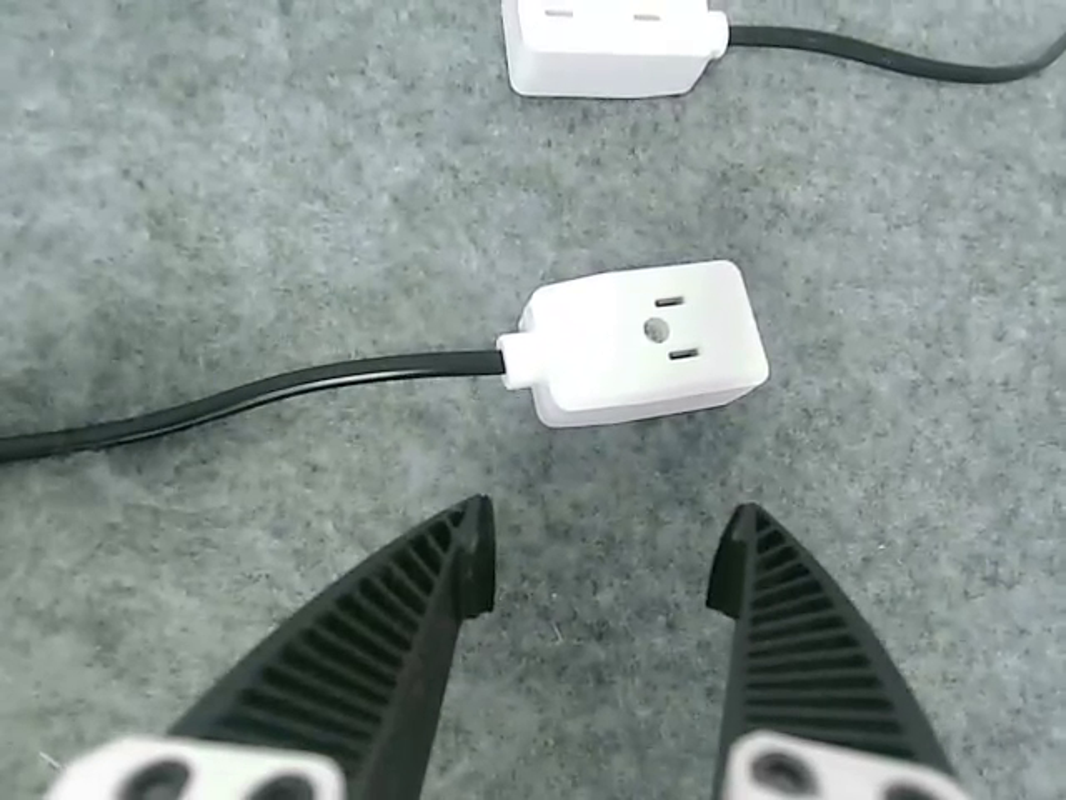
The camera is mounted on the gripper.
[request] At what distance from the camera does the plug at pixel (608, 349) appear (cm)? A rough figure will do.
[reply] Maybe 16 cm.
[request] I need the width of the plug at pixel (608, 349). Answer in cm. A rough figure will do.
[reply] Probably around 3 cm.
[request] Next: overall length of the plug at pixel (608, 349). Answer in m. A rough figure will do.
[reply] My estimate is 0.06 m.
